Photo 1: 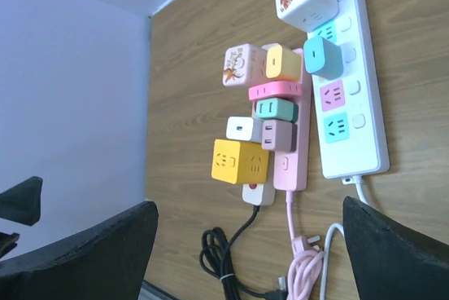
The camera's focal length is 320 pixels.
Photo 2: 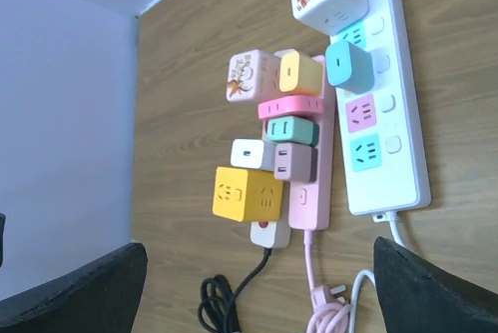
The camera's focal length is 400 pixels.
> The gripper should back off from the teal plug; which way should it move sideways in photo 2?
Left
